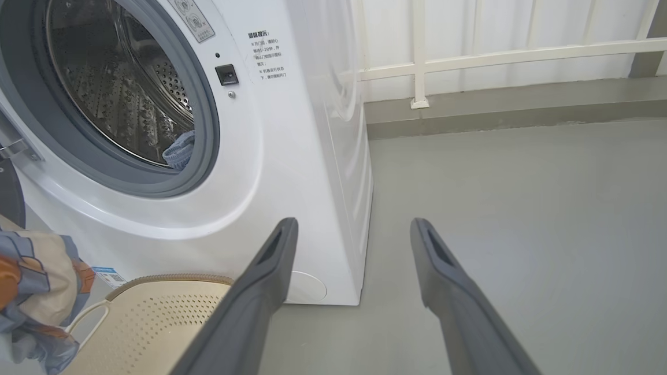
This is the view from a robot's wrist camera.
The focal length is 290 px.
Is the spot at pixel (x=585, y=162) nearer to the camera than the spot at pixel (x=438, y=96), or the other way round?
spot at pixel (x=585, y=162)

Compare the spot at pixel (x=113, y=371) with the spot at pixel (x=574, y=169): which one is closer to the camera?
spot at pixel (x=113, y=371)

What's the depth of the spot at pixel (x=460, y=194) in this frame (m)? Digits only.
0.750

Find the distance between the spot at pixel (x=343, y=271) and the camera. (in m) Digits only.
0.484

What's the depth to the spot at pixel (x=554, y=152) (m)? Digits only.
0.803

